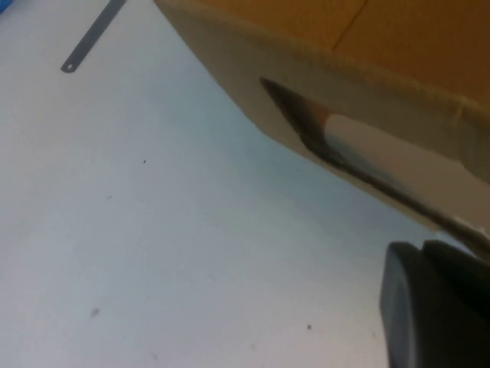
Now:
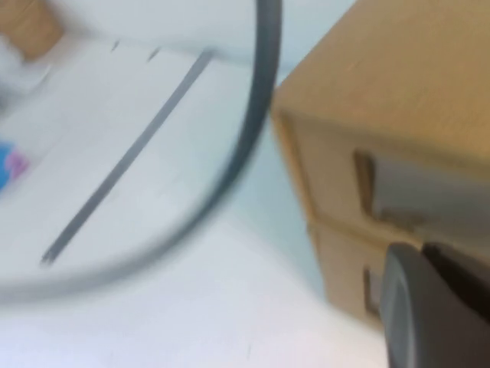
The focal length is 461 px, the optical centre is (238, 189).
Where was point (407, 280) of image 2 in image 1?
on the gripper
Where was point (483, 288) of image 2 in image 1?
on the gripper
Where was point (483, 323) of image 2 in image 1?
on the gripper
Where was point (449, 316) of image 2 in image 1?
on the gripper
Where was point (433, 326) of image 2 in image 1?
on the gripper
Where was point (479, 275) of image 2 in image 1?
on the gripper
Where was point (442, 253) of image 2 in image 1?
on the gripper
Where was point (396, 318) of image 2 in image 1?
on the gripper
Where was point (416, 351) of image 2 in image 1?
on the gripper
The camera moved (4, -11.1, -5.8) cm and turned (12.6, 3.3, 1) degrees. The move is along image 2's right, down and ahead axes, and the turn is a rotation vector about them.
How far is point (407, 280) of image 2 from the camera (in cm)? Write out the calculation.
In image 1: it moves with the camera, so can't triangulate
Depth by eye ≈ 8.8 cm
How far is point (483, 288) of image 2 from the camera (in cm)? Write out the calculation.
In image 1: it moves with the camera, so can't triangulate
Depth by eye ≈ 8.6 cm
